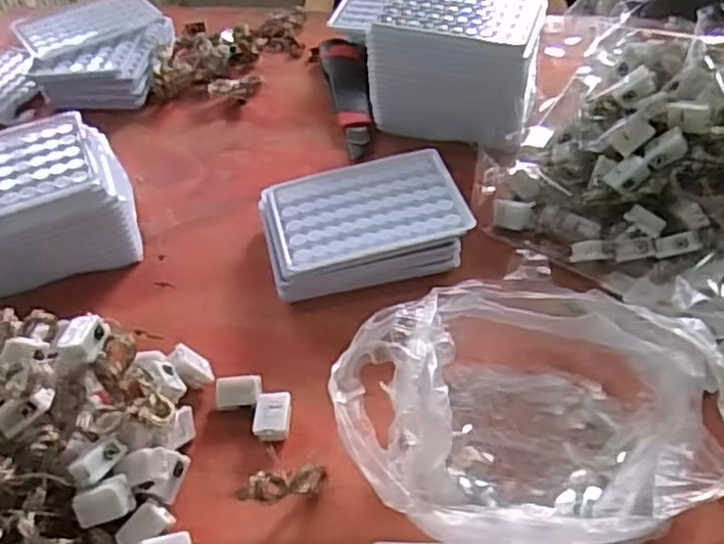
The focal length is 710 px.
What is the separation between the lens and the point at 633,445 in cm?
39.7

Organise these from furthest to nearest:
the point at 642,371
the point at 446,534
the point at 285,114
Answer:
the point at 285,114 → the point at 642,371 → the point at 446,534

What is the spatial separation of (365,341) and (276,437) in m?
0.077

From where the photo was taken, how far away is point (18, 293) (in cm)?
50.5

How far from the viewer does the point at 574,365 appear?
45.5 centimetres

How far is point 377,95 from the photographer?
1.970 feet

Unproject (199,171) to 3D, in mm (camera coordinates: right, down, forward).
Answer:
(-137, -85, 603)

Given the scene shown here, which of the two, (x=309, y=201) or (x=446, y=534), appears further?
(x=309, y=201)

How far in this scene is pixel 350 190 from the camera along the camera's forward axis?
0.520 meters

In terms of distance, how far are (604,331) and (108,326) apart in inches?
11.35

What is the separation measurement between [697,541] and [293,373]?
0.245m

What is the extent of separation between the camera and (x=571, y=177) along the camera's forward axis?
511 mm

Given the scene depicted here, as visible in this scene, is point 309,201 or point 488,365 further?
point 309,201

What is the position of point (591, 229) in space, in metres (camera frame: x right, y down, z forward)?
(0.165, -0.030, 0.512)

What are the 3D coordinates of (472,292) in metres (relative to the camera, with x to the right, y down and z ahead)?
(0.067, 0.013, 0.430)

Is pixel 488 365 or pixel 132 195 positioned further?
pixel 132 195

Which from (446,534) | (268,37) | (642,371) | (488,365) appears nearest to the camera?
(446,534)

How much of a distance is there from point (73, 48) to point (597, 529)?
60.6 centimetres

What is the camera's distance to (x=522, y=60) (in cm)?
54.1

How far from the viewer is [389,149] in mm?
608

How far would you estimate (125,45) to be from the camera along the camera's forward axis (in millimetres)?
679

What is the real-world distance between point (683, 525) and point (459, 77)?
356 mm

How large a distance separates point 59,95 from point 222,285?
0.295 metres
